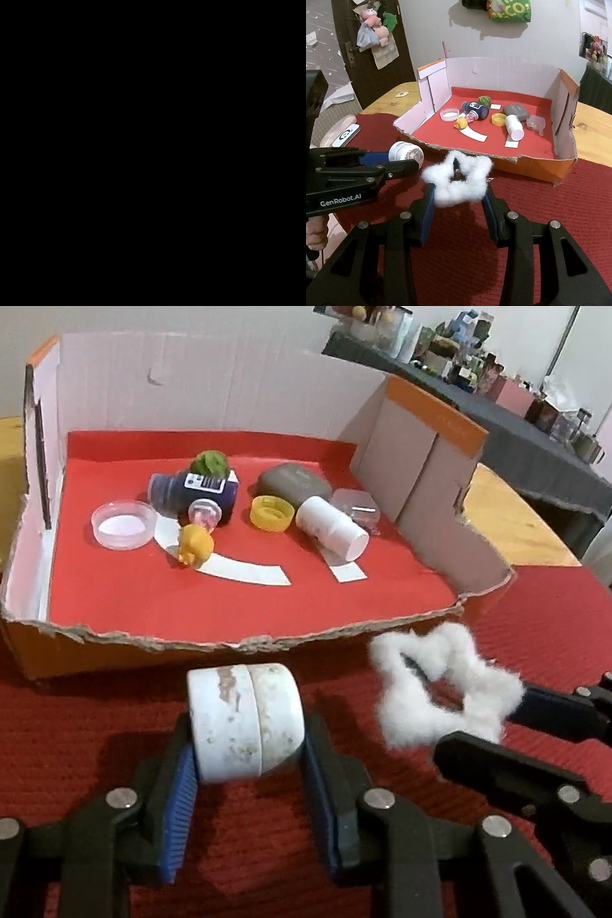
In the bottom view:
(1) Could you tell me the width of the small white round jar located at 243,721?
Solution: 3.0 centimetres
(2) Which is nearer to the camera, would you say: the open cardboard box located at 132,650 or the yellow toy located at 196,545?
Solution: the open cardboard box
